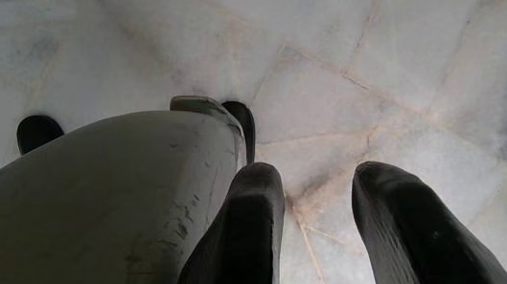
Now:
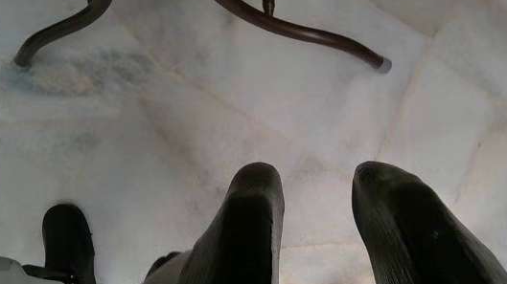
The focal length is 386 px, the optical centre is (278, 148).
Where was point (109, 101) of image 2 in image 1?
[62, 0]
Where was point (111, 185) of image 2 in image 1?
[80, 92]
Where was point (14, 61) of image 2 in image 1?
out of view
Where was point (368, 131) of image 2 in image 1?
[350, 14]
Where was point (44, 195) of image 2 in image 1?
[10, 109]
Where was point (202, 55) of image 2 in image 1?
out of view
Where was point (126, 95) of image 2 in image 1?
out of view
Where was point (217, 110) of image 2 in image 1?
[183, 2]
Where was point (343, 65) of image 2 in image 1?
out of view
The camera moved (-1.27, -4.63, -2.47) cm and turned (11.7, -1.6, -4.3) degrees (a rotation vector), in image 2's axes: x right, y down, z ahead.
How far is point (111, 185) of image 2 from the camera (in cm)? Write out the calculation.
Same point in image 1: (80, 92)
Lens distortion: small
With the camera's turn undone = (80, 92) rotated by (-11.7, 1.6, 4.3) degrees = (97, 157)
Parallax in y = 157 − 185 = -28 px
Pixels from centre = 157 − 148 = 9 px
Depth = (focal length × move down − pixels from centre × move ahead) / parallax = (386 × (-4.63) − 9 × (-2.47)) / (-28) = (-1787.18 − (-22.23)) / (-28) = -1764.95 / (-28) = 63.0 cm
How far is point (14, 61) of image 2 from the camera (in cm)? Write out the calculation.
Same point in image 1: out of view, so can't triangulate
Depth by eye ≈ 66.2 cm
